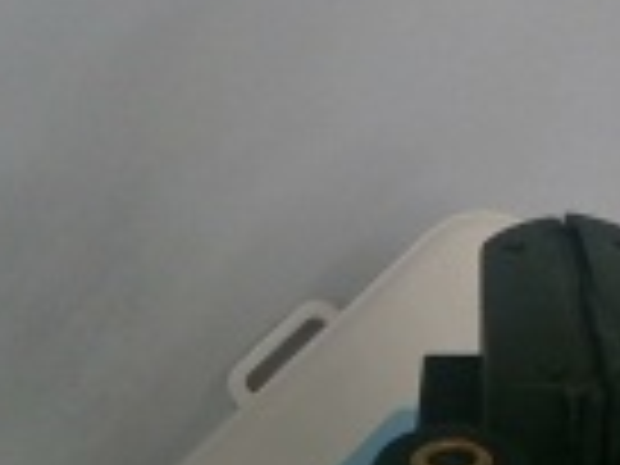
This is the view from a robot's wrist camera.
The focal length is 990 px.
- Determine whether pixel (x=553, y=325) is positioned farther from the camera than pixel (x=558, y=157).
A: No
B: Yes
- A
- i need the depth for pixel (x=353, y=107)
A: 18.3 cm
B: 36.0 cm
- A
- Of pixel (x=75, y=216) and pixel (x=449, y=248), which one is farther from the camera?
A: pixel (x=75, y=216)
B: pixel (x=449, y=248)
- A
- Say the depth of pixel (x=34, y=357).
A: 8.2 cm
B: 16.8 cm
- B
- Estimate the distance between the camera and pixel (x=79, y=25).
A: 35.7 cm
B: 67.6 cm
C: 18.9 cm
D: 10.0 cm
- C
- How far does pixel (x=75, y=216) sit from pixel (x=449, y=248)?
A: 2.0 cm
B: 6.8 cm
C: 1.1 cm
D: 3.7 cm
- B
